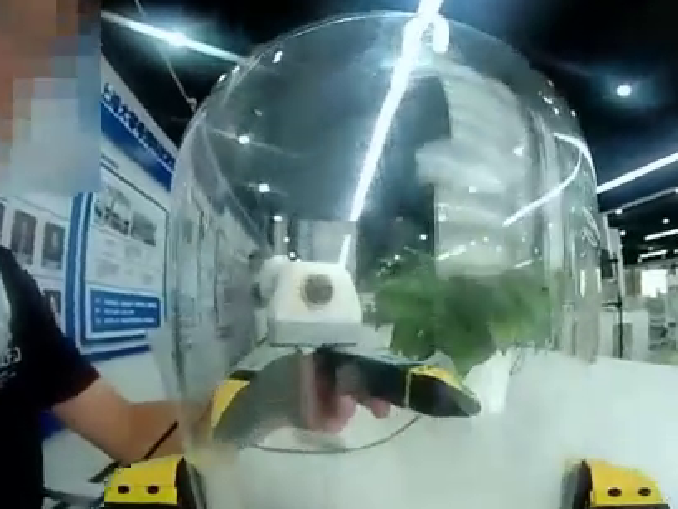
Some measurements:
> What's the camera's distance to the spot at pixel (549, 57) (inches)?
That's 82.4 inches.
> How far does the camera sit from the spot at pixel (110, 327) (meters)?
About 1.908 meters.
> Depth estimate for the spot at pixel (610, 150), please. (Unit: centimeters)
It's roughly 284.5 centimeters from the lens.
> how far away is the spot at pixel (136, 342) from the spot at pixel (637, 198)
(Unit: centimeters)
My estimate is 573.6 centimeters.
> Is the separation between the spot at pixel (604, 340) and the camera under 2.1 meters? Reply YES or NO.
NO
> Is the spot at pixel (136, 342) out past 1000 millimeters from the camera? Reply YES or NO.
YES
